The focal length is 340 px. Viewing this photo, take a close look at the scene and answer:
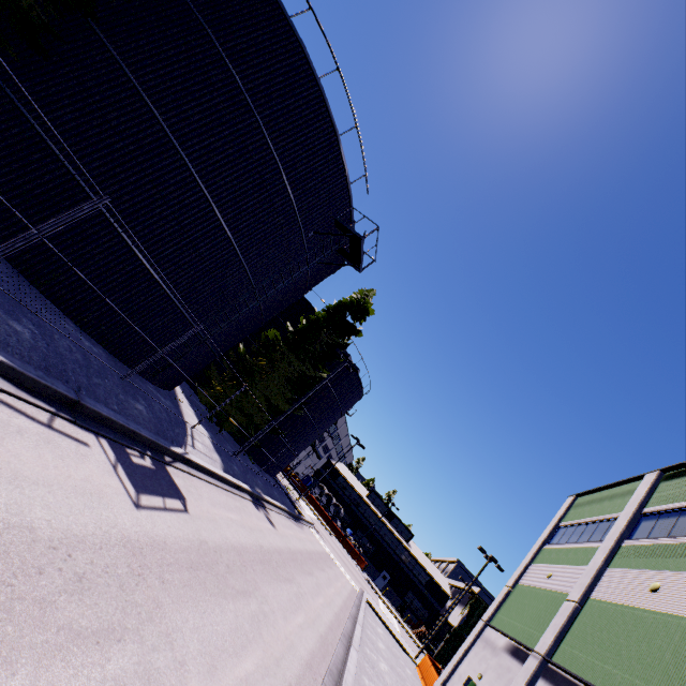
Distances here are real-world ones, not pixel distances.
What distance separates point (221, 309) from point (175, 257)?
10.4 feet

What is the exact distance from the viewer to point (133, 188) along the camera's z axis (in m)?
11.0

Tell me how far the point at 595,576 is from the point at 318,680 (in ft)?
42.0

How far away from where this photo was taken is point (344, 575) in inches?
1138

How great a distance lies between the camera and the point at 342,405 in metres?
34.3

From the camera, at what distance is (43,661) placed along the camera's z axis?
3.10 m

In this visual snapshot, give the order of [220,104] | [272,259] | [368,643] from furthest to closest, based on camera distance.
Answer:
[368,643], [272,259], [220,104]

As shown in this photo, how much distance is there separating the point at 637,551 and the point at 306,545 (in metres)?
17.0

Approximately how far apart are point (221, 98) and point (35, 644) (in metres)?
14.2

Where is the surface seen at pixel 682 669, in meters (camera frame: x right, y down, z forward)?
(8.50, 8.18, 8.59)

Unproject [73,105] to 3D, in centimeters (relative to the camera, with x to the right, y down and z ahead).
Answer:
(-791, -697, 1006)

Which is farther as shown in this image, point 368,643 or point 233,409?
point 233,409

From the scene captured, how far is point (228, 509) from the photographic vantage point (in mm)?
12094

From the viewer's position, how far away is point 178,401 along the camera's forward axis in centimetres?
1808

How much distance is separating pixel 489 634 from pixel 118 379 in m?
22.7

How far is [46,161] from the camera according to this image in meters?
9.89

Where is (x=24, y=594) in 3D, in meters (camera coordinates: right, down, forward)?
(-3.15, 2.48, 3.39)

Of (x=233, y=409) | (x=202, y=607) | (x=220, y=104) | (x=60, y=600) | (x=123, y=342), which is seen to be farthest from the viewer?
(x=233, y=409)

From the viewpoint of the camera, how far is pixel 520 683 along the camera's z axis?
42.9 feet

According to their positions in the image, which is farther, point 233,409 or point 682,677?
point 233,409

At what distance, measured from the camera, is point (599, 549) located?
50.7 ft

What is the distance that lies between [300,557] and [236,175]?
1776 centimetres

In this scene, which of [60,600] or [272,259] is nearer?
[60,600]
